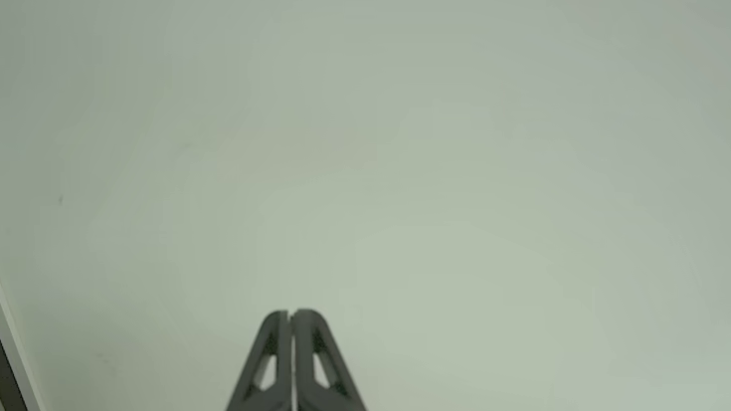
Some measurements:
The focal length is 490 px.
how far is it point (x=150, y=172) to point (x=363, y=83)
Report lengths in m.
~0.292 m

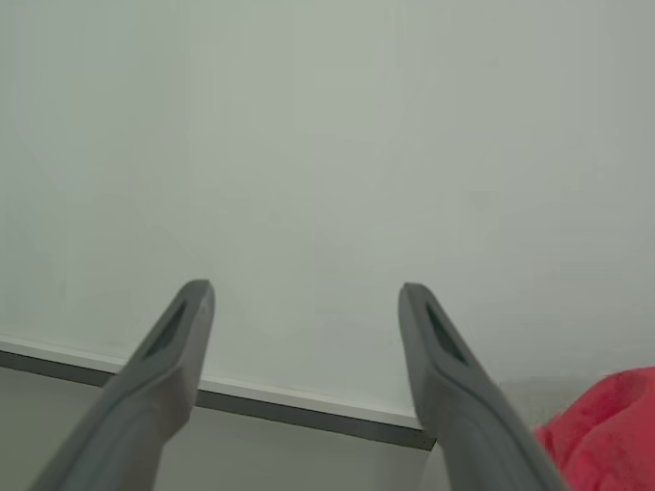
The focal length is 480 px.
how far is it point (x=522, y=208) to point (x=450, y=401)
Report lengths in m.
~0.589 m

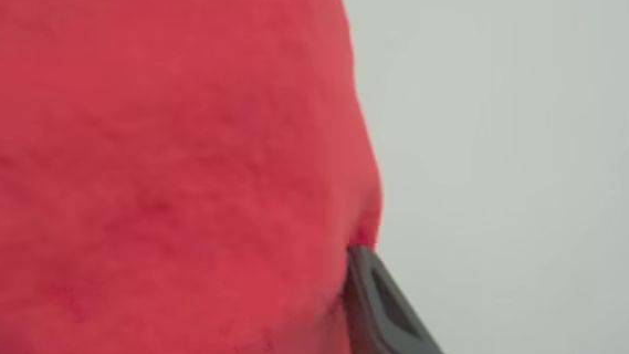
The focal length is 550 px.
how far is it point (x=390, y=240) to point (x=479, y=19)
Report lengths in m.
~0.244 m

